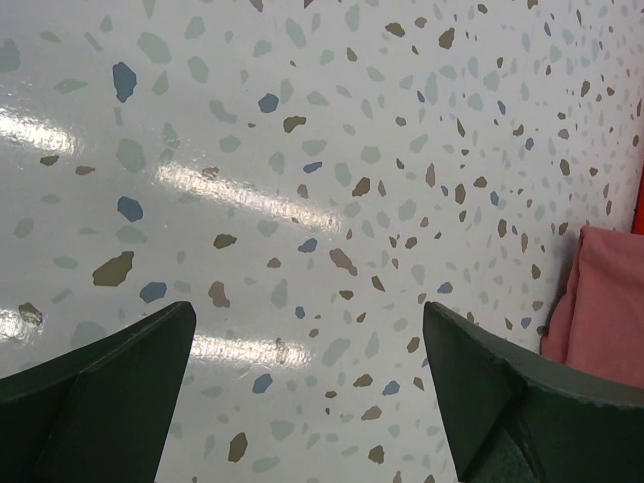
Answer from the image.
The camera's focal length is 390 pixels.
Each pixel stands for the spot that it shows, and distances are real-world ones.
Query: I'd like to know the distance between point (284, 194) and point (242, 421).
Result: About 16.1 centimetres.
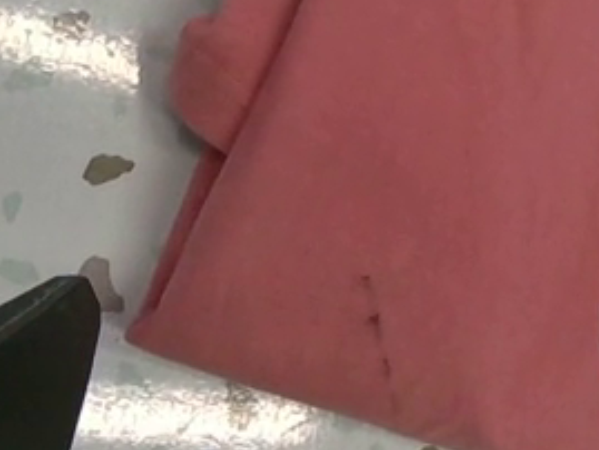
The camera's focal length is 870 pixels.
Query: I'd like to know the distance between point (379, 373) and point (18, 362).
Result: About 17.9 centimetres.
